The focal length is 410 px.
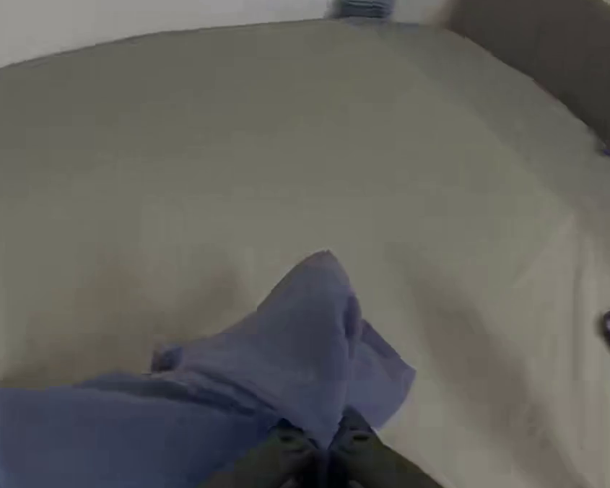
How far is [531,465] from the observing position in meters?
0.341

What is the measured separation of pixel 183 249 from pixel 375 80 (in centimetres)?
51.1

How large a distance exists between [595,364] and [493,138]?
427 mm

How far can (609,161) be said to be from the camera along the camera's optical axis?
27.07 inches

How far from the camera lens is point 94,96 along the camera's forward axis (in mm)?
578

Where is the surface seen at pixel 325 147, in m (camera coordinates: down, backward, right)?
(-0.138, -0.576, 0.029)

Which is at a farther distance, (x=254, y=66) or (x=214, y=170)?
(x=254, y=66)

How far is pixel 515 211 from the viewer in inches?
22.08

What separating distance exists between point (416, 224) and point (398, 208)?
0.031m

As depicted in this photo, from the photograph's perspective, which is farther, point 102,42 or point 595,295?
point 102,42

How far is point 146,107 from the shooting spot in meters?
0.576

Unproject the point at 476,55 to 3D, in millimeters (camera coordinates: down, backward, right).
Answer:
(-467, -886, 418)

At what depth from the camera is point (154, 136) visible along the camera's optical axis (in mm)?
535

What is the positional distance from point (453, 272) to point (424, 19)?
97.4 centimetres

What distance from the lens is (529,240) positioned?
532mm

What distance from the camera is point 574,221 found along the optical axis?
0.574 meters

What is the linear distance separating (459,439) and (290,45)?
75.1cm

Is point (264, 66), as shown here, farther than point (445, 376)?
Yes

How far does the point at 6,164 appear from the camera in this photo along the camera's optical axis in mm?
461

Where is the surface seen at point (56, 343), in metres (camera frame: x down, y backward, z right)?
(0.093, -0.337, -0.236)

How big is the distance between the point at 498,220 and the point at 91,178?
0.553 metres

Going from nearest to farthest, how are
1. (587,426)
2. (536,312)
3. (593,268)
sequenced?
1. (587,426)
2. (536,312)
3. (593,268)

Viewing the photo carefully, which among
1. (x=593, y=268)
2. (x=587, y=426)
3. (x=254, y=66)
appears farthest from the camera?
(x=254, y=66)
